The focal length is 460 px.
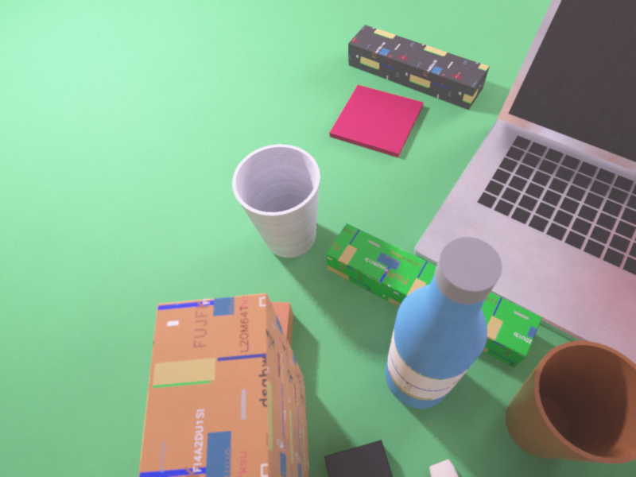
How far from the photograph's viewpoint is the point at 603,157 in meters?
0.517

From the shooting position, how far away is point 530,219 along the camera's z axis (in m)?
0.486

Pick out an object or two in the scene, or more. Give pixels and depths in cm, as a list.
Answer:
- box [417,66]: 57.9 cm
- tile [377,120]: 57.8 cm
- cup [278,191]: 49.0 cm

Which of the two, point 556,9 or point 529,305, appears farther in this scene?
point 556,9

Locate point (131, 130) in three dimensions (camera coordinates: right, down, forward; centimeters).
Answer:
(-24.8, -14.4, 61.2)

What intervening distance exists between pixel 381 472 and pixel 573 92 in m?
0.441

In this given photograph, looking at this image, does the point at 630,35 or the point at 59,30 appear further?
the point at 59,30

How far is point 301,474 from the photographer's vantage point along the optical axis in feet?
1.099

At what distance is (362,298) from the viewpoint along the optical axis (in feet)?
1.539

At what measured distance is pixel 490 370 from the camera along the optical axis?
425mm

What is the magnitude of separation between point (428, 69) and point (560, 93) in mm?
153

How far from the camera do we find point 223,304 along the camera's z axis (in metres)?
0.253

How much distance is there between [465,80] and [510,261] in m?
0.237

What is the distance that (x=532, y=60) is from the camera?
516 mm

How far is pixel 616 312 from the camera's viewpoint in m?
0.431

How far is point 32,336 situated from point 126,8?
1.812 feet

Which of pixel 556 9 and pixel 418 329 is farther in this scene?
pixel 556 9

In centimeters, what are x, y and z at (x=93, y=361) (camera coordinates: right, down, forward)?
(-22.4, 12.2, 45.8)
